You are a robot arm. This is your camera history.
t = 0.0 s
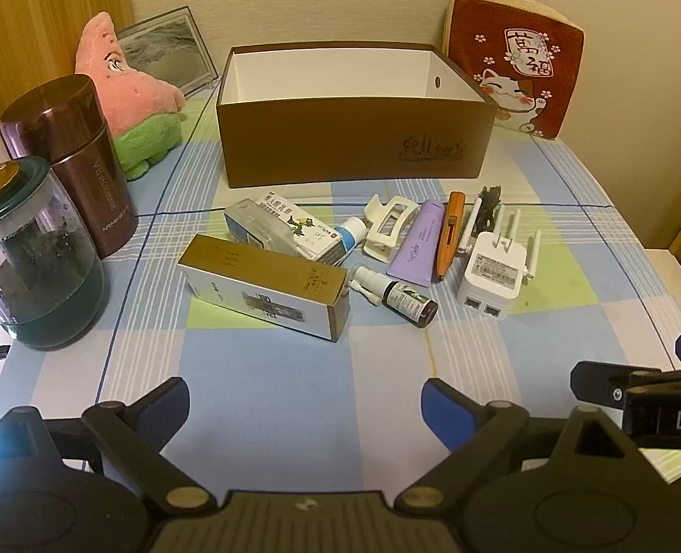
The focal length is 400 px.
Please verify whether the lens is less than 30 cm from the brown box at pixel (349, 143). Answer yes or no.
No.
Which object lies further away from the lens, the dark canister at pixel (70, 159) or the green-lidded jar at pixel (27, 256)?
The dark canister.
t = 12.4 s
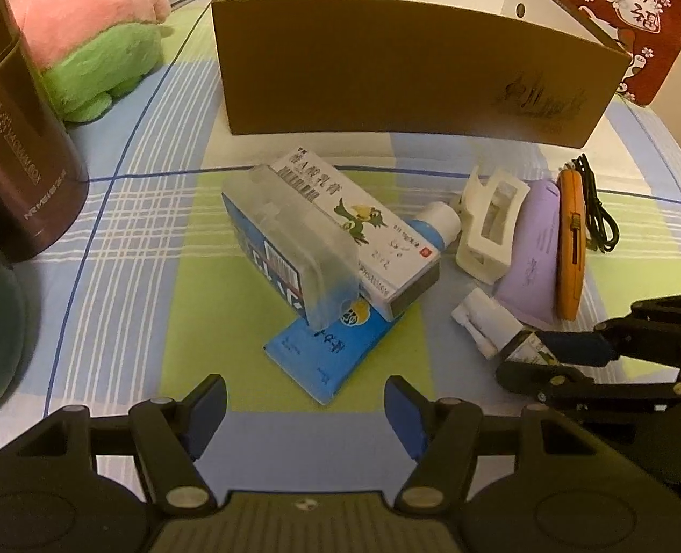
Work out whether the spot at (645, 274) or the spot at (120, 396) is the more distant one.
The spot at (645, 274).
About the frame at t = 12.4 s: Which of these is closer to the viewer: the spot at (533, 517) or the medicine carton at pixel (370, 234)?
The spot at (533, 517).
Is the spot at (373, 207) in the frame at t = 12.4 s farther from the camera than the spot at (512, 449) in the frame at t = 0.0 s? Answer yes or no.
Yes.
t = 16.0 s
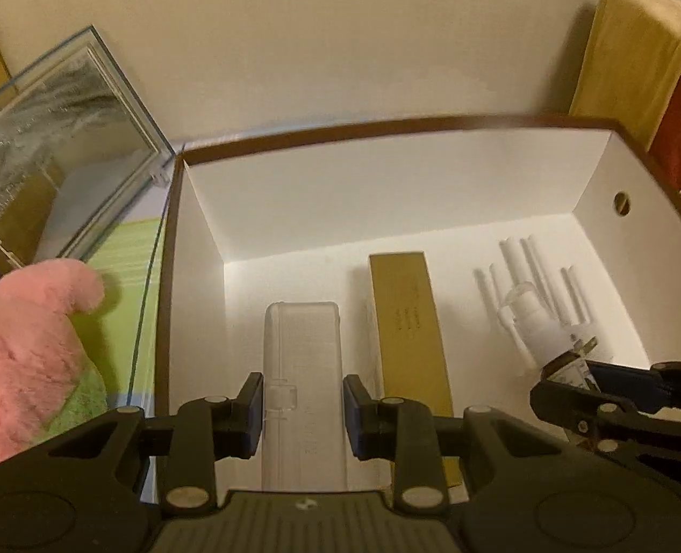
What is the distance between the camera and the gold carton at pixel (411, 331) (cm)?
About 21.6 cm.
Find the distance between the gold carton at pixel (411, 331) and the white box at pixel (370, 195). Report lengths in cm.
About 11.1 cm.
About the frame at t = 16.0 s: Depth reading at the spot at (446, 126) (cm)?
About 24.2 cm.
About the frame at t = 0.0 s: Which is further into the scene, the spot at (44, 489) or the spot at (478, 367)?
The spot at (478, 367).
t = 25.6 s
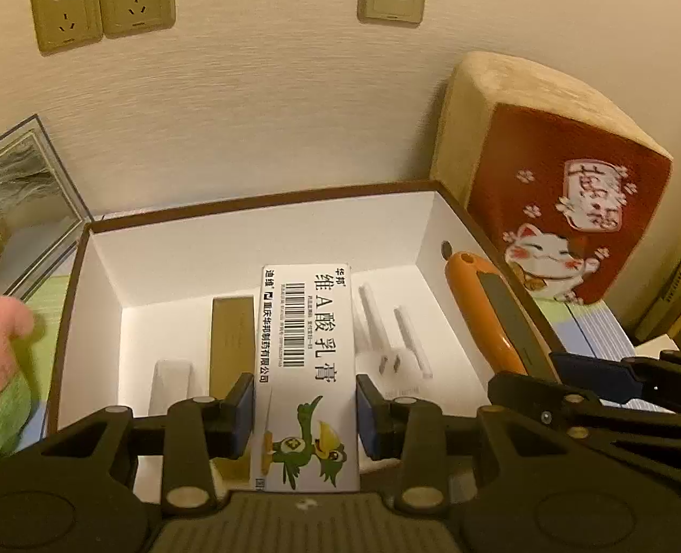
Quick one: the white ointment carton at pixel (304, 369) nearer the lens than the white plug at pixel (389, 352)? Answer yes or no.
Yes.
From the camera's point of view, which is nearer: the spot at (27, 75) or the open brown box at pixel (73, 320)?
The open brown box at pixel (73, 320).
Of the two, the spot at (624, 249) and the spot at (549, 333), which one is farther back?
The spot at (624, 249).
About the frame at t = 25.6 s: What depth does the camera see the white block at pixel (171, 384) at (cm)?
About 27.7 cm.
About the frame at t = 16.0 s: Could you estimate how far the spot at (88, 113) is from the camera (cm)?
About 28.7 cm.
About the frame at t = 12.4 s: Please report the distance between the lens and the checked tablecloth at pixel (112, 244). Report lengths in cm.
About 23.8 cm.
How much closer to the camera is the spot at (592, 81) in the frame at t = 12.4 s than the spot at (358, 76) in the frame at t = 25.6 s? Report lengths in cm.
19.9 cm.
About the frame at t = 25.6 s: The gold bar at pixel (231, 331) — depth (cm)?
About 30.3 cm.
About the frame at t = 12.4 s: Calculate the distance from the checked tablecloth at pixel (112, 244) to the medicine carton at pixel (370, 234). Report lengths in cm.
About 17.1 cm.
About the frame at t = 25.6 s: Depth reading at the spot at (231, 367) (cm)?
About 28.0 cm.
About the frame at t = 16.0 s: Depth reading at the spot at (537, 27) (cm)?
About 34.9 cm.
